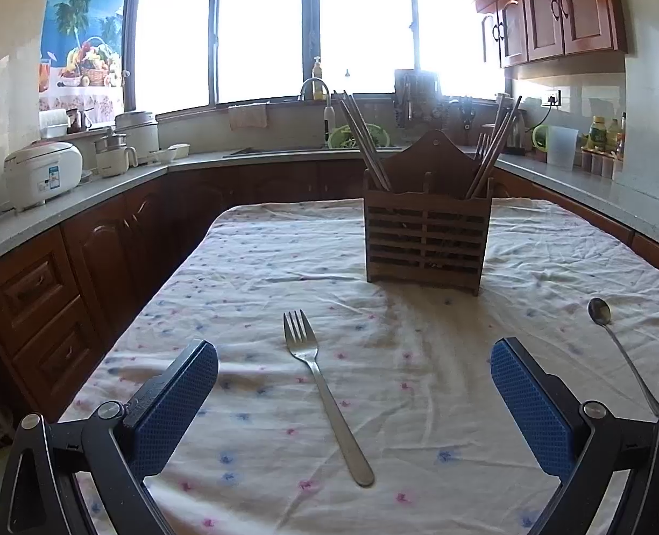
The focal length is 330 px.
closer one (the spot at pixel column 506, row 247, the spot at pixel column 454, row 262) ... The spot at pixel column 454, row 262
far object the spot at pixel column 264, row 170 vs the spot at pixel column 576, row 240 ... The spot at pixel column 264, row 170
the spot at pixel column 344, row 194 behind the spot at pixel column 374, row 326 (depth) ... 1.101 metres
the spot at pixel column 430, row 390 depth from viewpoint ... 0.248 metres
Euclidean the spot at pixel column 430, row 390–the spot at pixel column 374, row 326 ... 0.098 metres
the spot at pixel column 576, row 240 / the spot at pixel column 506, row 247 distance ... 0.175 metres
